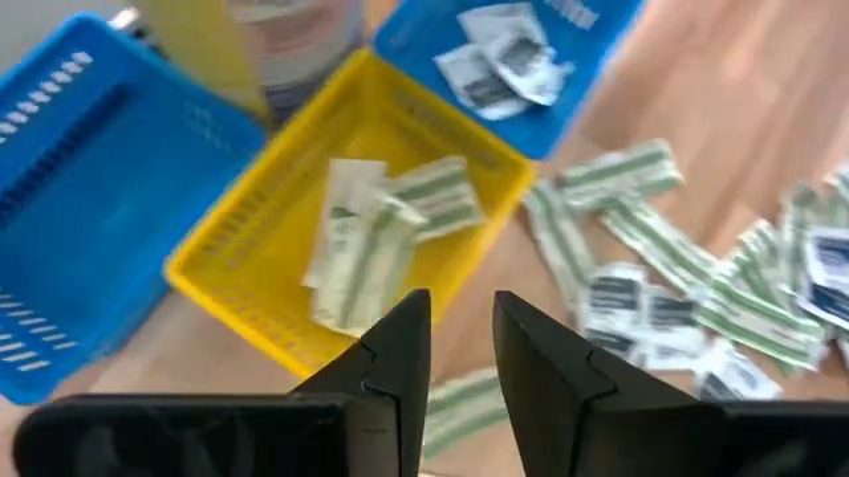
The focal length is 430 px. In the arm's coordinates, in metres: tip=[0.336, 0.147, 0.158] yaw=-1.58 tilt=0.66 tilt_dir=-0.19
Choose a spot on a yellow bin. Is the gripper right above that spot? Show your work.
Yellow bin: at (265, 239)
Spot straight below the gripper: (410, 348)
Gap right in the picture: about -0.086 m
Gap up in the picture: about 0.060 m
Picture right, in the arm's axes = (cos(yaw), sin(yaw)) = (cos(-1.58), sin(-1.58)) = (-0.009, -1.000)
Picture up, in the arm's axes = (-sin(yaw), cos(yaw)) = (1.000, -0.009)
Move = gap right * picture right + gap up * picture up = -0.086 * (-0.009, -1.000) + 0.060 * (1.000, -0.009) = (0.061, 0.085) m
Goal = tip + move = (0.336, 0.147) + (0.061, 0.085) = (0.397, 0.232) m
Distance to move = sqrt(0.061^2 + 0.085^2) = 0.105 m
Lined up (within 0.02 m)? 0.105 >= 0.02, so no
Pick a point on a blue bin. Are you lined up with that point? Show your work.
Blue bin: at (598, 53)
Spot straight below the gripper: (410, 348)
Gap right in the picture: about 0.104 m
Gap up in the picture: about 0.168 m
Picture right, in the arm's axes = (cos(yaw), sin(yaw)) = (cos(-1.58), sin(-1.58)) = (-0.009, -1.000)
Picture up, in the arm's axes = (-sin(yaw), cos(yaw)) = (1.000, -0.009)
Move = gap right * picture right + gap up * picture up = 0.104 * (-0.009, -1.000) + 0.168 * (1.000, -0.009) = (0.167, -0.106) m
Goal = tip + move = (0.336, 0.147) + (0.167, -0.106) = (0.503, 0.041) m
Distance to move = sqrt(0.167^2 + (-0.106)^2) = 0.198 m
Lined up (within 0.02 m)? 0.198 >= 0.02, so no
